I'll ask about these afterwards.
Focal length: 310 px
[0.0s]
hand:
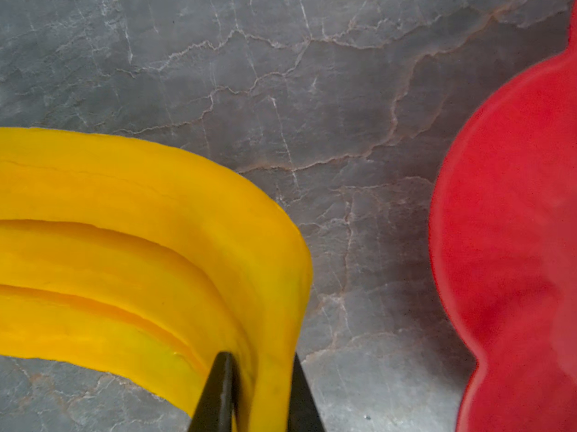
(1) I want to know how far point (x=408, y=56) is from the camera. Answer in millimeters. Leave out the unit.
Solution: 147
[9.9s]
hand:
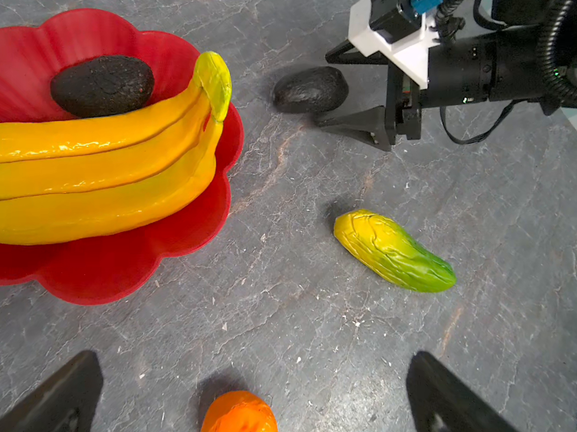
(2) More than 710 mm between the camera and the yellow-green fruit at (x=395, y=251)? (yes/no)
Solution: no
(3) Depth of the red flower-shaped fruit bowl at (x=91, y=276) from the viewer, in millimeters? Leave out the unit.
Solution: 222
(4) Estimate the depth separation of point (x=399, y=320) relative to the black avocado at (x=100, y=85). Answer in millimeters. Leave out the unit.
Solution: 103
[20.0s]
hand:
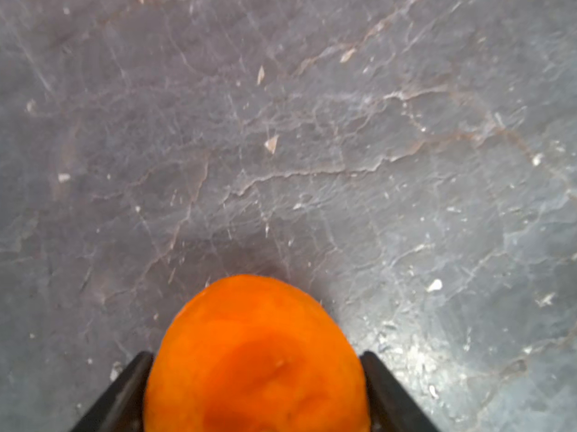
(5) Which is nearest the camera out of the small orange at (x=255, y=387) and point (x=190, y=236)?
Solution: small orange at (x=255, y=387)
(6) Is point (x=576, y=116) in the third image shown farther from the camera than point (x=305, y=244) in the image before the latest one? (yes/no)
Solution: no
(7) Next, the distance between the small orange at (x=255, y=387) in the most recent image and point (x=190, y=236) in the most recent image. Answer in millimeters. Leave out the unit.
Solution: 56
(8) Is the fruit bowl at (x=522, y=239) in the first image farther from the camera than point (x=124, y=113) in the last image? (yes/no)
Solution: yes
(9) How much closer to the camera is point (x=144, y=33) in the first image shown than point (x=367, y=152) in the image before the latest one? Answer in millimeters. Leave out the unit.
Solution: 244
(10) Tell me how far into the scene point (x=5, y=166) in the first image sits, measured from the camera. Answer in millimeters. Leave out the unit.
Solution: 108
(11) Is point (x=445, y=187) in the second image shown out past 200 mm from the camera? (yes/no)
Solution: yes
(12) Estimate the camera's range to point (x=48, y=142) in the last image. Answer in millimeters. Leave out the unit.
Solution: 102
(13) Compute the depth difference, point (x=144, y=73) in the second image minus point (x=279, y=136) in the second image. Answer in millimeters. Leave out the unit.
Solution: -98
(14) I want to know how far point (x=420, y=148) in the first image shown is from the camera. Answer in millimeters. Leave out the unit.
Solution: 148
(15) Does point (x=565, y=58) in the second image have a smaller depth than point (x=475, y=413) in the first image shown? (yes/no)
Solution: no
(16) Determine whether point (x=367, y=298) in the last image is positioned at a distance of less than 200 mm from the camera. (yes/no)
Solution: yes
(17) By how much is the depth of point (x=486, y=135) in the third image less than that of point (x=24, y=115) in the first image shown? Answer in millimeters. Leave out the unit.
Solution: 45
